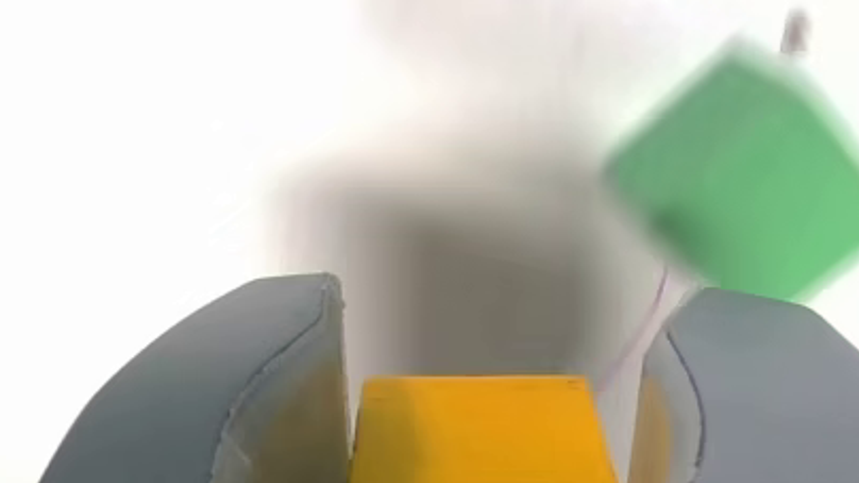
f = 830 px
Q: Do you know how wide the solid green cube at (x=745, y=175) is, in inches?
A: Somewhere near 2.1 in.
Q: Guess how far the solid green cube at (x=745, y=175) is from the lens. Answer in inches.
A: 6.5 in.
